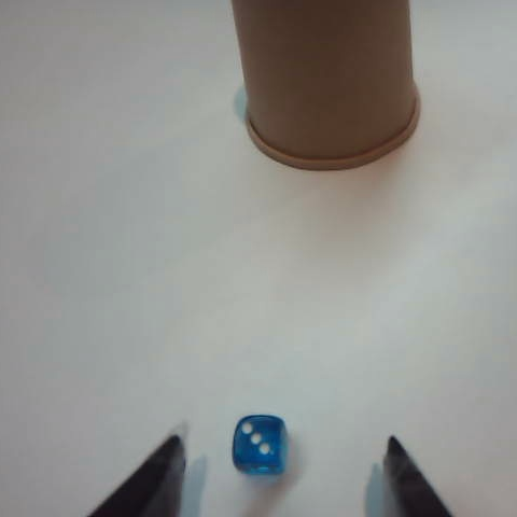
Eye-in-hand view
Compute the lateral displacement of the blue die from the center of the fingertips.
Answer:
Left by 0.007m.
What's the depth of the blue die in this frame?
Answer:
0.116m.
